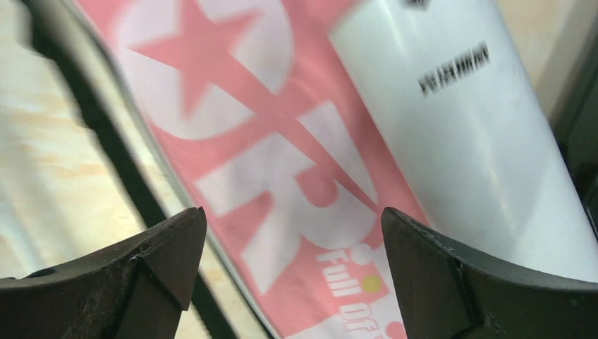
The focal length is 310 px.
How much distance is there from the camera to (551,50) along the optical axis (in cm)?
18.7

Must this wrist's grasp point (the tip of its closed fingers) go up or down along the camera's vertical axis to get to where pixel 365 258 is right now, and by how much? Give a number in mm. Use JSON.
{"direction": "down", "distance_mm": 30}

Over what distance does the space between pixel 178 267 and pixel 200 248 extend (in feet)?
0.087

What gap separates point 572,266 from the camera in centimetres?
12.1

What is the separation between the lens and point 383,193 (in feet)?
0.569

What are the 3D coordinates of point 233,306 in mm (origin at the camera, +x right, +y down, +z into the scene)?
(-45, 92, 209)

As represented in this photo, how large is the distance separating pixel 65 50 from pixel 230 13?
0.395 feet

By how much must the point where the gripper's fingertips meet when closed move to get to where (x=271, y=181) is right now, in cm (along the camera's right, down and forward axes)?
(-1.2, -1.5, 2.7)

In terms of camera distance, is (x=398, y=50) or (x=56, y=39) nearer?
(x=398, y=50)

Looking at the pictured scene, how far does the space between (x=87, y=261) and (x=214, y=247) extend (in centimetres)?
11.0

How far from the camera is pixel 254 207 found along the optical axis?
0.590ft

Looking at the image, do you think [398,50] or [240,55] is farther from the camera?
[240,55]

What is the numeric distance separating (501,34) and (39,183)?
27.8 centimetres

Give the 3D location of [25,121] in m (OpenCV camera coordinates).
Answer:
(-0.185, -0.034, 0.204)

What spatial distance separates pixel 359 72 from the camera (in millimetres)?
124

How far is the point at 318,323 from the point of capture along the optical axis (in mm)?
185

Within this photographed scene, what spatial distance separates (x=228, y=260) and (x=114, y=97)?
0.426ft

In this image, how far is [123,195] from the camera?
0.677 ft

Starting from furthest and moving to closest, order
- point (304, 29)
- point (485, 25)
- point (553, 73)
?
point (553, 73) > point (304, 29) > point (485, 25)

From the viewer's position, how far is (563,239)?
118 mm

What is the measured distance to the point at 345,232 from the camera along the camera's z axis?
0.176m

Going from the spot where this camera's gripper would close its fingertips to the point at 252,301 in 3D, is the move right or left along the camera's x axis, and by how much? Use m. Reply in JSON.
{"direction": "left", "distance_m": 0.025}

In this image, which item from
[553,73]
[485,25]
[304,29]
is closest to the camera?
[485,25]

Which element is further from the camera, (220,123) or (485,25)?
(220,123)

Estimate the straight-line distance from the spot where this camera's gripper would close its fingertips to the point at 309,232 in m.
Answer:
0.034

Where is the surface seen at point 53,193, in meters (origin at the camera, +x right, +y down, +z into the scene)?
(-0.170, 0.015, 0.208)
